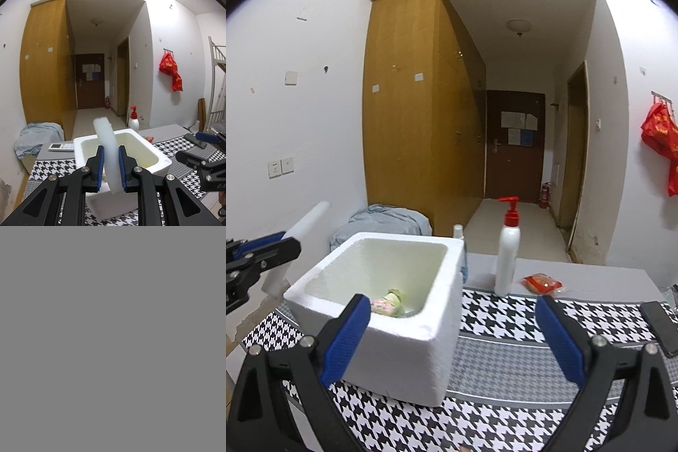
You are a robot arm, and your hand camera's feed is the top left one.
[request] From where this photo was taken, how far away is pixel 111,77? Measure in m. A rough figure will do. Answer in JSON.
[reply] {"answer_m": 3.49}
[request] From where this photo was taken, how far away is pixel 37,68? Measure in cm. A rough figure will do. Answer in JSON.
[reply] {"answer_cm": 104}
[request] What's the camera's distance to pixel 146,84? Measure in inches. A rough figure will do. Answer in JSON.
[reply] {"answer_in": 62}
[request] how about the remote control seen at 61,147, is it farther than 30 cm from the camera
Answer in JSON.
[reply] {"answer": true}
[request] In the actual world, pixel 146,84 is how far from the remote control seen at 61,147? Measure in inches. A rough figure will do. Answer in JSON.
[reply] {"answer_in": 59}
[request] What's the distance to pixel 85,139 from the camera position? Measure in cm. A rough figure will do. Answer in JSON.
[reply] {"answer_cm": 26}
